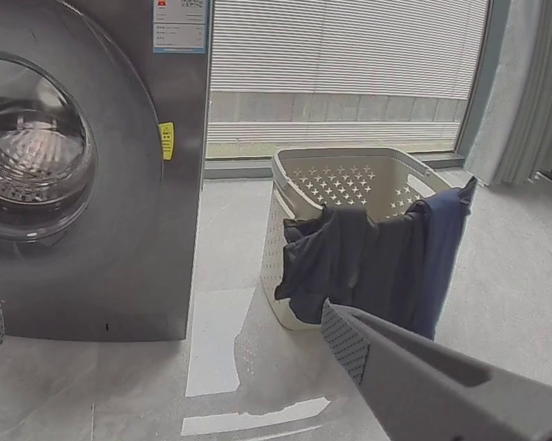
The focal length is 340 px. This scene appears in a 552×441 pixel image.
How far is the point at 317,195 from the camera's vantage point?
2.925ft

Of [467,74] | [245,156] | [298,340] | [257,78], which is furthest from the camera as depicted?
[467,74]

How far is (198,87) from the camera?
0.401 metres

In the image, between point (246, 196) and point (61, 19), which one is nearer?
point (61, 19)

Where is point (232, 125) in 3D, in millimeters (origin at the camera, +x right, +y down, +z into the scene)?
(-161, -363, 1293)

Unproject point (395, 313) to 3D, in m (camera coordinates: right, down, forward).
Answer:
(0.259, 0.199, 0.759)

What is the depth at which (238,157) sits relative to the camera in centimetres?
138.3

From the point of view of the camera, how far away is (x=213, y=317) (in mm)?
799

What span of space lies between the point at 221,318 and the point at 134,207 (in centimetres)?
44.6

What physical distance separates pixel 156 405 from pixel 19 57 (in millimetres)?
632

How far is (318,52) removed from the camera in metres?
1.252

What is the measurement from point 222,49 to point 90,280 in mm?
925

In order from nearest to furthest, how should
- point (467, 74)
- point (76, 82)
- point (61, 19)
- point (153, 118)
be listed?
point (61, 19)
point (76, 82)
point (153, 118)
point (467, 74)

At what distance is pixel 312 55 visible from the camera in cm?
124.7

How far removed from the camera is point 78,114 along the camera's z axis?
1.181 feet

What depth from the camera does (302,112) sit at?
1.377m

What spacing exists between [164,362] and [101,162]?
463 mm

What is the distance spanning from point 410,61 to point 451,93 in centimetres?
35.1

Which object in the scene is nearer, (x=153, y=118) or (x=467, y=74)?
(x=153, y=118)

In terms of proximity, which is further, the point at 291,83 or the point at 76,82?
the point at 291,83

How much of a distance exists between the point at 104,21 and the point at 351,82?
1.236m

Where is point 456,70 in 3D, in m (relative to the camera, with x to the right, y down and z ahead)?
(0.928, -0.667, 1.578)

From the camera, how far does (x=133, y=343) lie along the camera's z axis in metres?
0.682
